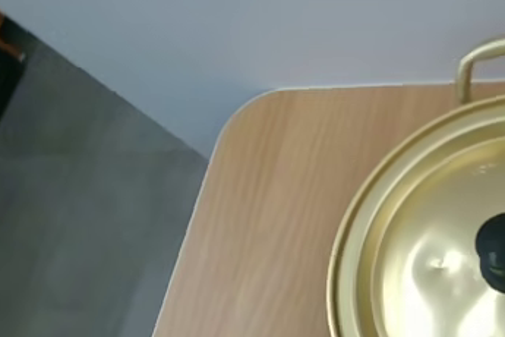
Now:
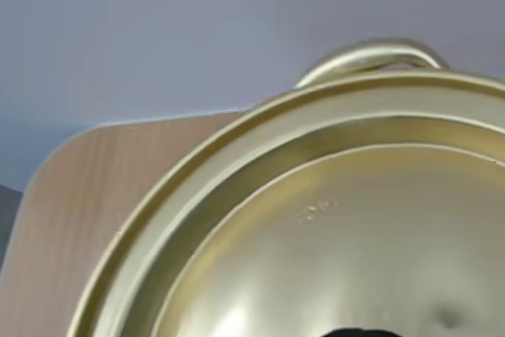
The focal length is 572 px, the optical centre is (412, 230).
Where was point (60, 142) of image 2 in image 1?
[244, 102]
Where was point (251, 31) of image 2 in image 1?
[421, 28]
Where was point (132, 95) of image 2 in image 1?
[316, 69]
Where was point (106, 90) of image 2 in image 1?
[299, 63]
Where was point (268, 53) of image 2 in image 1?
[427, 44]
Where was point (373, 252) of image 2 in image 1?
out of view
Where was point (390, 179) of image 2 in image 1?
out of view
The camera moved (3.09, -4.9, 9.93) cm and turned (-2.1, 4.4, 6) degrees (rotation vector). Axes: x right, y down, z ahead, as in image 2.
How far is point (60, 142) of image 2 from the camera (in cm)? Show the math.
In image 1: (244, 102)
Lens distortion: too large to triangulate
Depth by eye ≈ 33.4 cm
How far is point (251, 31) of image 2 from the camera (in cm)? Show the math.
In image 1: (421, 28)
Lens distortion: small
Without the rotation = (421, 28) rotated by (2.1, -4.4, -6) degrees = (354, 6)
Shift in x = 354 − 251 = 103 px
Pixels from centre = 354 − 412 = -58 px
Depth = (focal length × move right − pixels from centre × move ahead) / shift = (572 × 3.09 − (-58) × 9.93) / 103 = (1767.48 − (-575.94)) / 103 = 2343.42 / 103 = 22.8 cm
